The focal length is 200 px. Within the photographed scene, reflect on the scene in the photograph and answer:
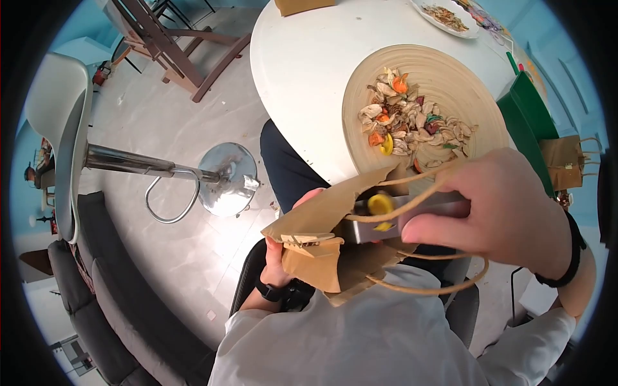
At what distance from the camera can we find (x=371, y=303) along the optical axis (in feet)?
0.98

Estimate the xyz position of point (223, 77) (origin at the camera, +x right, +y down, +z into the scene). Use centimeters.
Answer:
(-52.9, -71.4, 92.4)

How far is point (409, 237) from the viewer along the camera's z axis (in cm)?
12.1

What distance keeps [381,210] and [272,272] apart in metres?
0.20

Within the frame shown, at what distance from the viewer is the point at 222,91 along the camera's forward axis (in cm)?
93.4

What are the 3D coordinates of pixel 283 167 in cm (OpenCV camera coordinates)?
(-5.4, -5.6, 35.6)

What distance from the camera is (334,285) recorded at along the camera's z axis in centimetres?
13.0

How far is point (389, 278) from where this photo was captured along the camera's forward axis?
1.080ft

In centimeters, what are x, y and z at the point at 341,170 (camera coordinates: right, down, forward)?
(4.2, -4.0, 28.4)

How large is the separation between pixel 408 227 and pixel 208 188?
0.98 m

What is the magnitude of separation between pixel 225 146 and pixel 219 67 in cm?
52.7

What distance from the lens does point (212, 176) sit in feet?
2.85

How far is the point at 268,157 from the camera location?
1.224ft

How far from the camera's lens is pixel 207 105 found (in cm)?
94.2

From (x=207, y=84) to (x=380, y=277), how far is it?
124.4 cm

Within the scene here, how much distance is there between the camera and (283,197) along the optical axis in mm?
399
